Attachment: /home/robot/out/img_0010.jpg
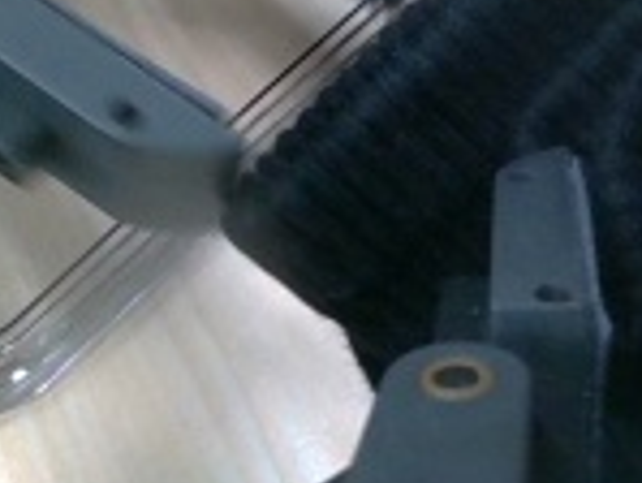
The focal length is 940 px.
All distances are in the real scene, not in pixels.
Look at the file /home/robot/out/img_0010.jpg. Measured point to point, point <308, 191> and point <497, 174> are one inch apart.
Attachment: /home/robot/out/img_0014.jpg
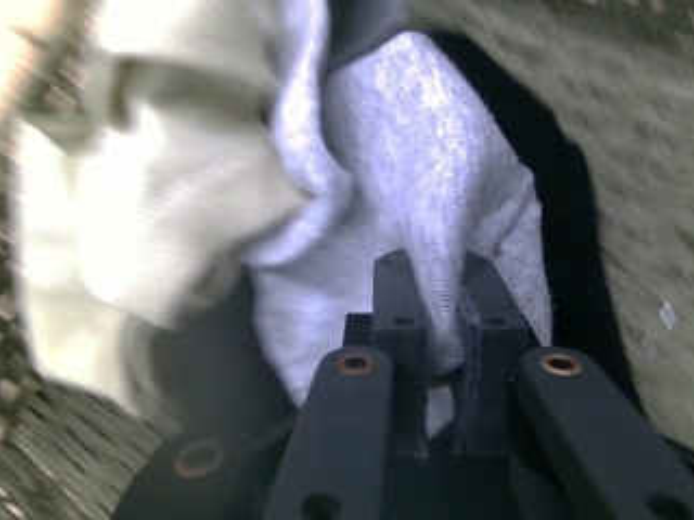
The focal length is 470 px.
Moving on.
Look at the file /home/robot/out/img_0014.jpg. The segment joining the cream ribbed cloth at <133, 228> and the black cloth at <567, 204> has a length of five inches.
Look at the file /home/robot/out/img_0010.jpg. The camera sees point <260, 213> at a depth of four inches.
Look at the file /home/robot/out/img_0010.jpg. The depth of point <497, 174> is four inches.
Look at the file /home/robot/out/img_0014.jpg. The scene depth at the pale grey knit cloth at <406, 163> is four inches.
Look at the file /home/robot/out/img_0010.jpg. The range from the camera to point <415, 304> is four inches.
